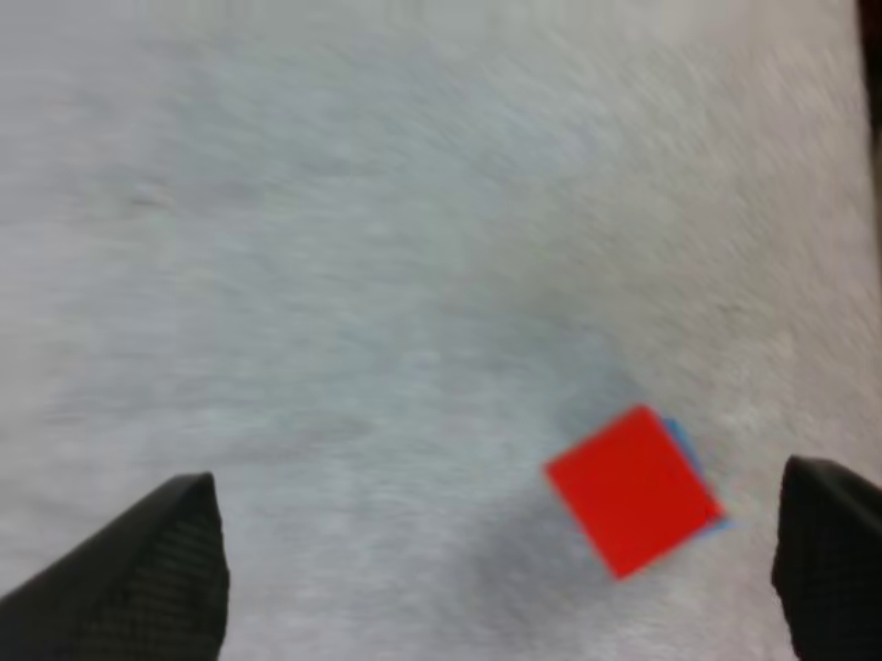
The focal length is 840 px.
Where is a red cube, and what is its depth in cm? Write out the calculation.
Location: (633, 488)
Endpoints: (598, 430), (675, 546)
Size in pixels = sqrt((675 - 598)^2 + (546 - 430)^2) = 139 px
Real size ≈ 3.9 cm
Distance from the camera = focal length * real size / size in pixels = 840 * 3.9 / 139 = 23.6 cm
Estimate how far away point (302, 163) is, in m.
0.320
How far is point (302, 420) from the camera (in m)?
0.314
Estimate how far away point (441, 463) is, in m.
0.311
